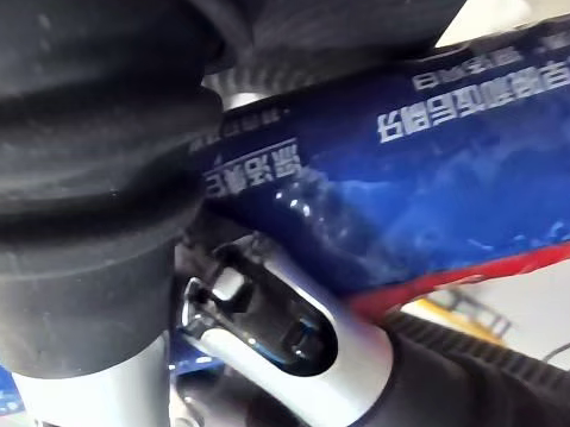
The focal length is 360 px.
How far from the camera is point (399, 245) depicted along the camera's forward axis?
0.370 ft

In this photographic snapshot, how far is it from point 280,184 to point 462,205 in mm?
53

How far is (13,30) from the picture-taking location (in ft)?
0.13

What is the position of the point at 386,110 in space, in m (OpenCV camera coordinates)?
(0.029, -0.030, 0.113)

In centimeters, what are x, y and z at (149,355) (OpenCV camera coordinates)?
(-3.0, 3.2, 7.4)

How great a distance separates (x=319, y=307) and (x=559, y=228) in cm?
7.6

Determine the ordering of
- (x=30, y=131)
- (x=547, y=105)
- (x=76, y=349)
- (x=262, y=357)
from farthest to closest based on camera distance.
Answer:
(x=547, y=105) > (x=262, y=357) > (x=76, y=349) > (x=30, y=131)

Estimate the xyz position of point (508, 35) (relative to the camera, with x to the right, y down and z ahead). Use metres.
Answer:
(0.065, -0.052, 0.117)

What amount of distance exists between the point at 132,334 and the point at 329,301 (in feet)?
0.16

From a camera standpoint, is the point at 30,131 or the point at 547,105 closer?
the point at 30,131

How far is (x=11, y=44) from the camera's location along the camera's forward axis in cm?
4.0

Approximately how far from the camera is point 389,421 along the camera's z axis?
0.10 m

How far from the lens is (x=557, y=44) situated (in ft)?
0.38

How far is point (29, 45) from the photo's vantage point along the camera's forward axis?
0.04 meters

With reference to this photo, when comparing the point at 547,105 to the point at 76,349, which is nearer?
the point at 76,349

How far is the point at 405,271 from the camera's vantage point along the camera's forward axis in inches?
4.51

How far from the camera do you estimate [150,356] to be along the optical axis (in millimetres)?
75

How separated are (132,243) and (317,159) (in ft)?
0.22

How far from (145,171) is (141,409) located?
5.8cm

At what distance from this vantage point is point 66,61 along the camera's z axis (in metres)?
0.04

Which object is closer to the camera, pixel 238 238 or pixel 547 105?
pixel 238 238

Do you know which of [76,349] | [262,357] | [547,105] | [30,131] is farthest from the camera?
[547,105]
